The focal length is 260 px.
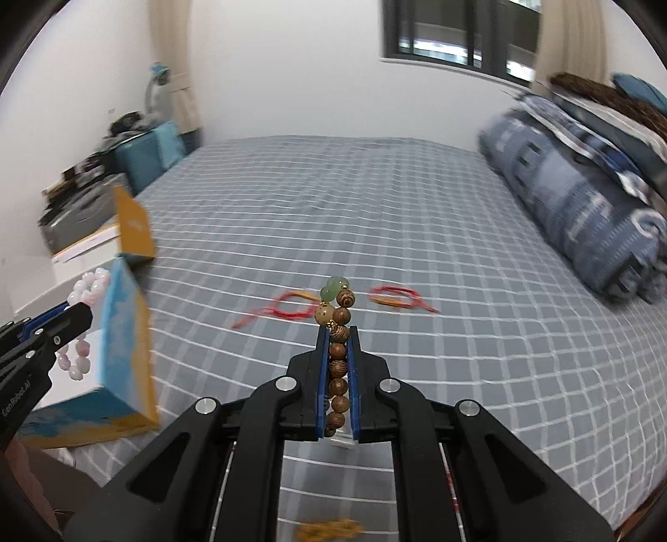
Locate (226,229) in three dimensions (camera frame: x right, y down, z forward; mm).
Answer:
(-276, -102, 574)

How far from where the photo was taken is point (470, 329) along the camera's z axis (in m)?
0.340

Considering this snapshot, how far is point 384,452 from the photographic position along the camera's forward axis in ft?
0.718

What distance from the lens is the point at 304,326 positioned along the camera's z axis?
35.0 cm

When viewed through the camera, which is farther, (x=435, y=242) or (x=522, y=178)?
(x=522, y=178)

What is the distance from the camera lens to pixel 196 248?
0.509m

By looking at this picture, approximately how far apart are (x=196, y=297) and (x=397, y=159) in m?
0.829

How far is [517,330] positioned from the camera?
1.070 ft

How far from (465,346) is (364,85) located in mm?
1072

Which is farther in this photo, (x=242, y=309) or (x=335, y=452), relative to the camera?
(x=242, y=309)

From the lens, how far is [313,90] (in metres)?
0.934

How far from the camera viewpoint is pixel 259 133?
1.102 metres

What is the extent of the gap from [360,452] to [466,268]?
0.381m

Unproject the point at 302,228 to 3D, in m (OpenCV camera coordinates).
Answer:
(-0.086, -0.098, 0.573)

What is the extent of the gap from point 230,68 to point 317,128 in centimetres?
57.2

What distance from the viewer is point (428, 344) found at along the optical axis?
323 millimetres

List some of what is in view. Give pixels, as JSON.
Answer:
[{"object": "yellow bracelet", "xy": [329, 532]}, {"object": "wooden bead bracelet", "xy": [339, 361]}]

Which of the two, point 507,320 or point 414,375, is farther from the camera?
point 507,320
